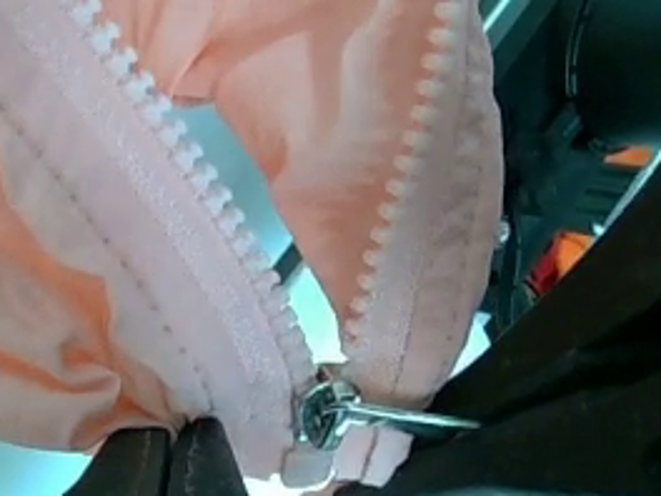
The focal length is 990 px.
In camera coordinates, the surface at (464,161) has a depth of 15 cm.
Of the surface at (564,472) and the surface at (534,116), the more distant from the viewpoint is the surface at (534,116).
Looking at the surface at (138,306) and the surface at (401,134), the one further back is the surface at (401,134).
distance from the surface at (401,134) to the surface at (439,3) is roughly 2 cm
